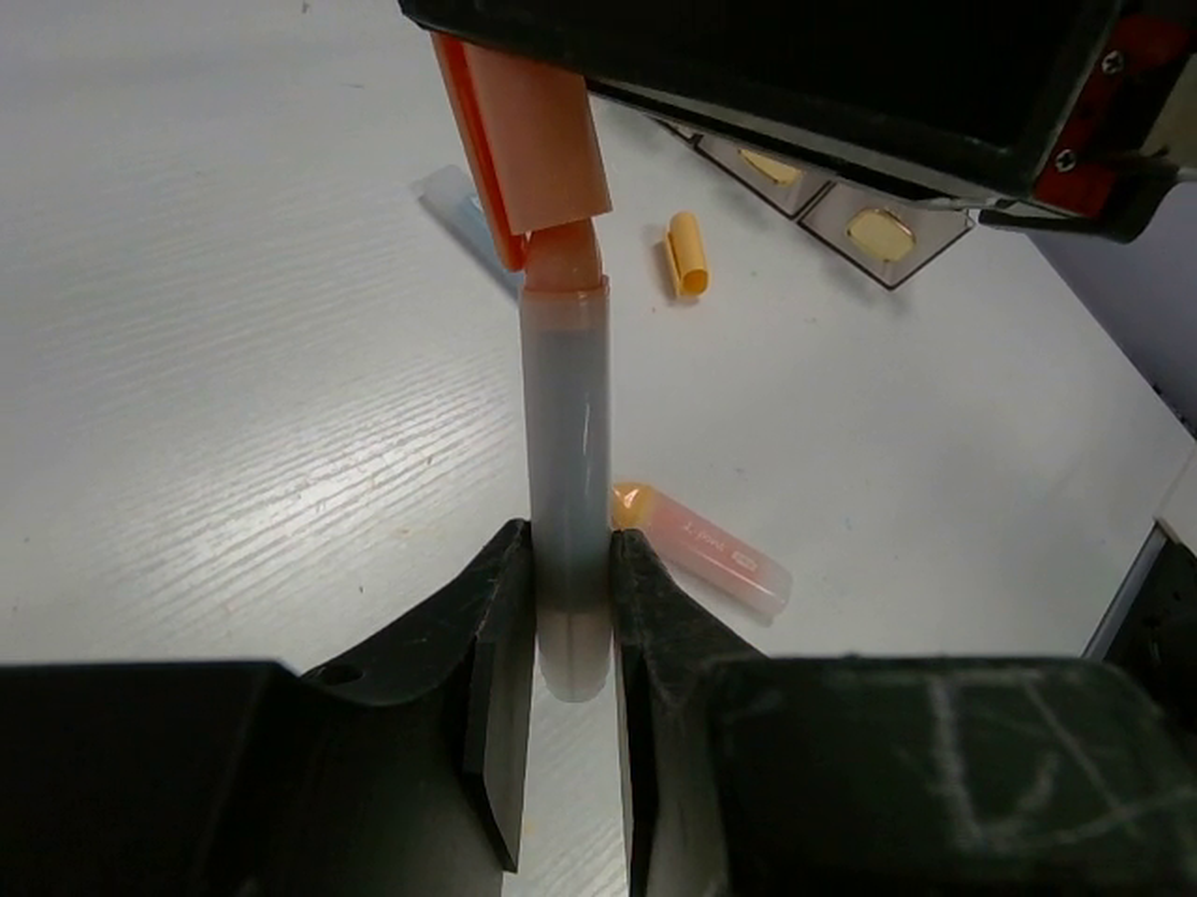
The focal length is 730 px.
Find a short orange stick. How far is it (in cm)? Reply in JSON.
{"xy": [689, 255], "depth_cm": 37.1}
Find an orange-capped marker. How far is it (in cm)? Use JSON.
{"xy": [569, 428], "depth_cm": 11.7}
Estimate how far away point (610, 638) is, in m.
0.087
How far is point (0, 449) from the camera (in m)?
0.226
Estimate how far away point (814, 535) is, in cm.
35.4
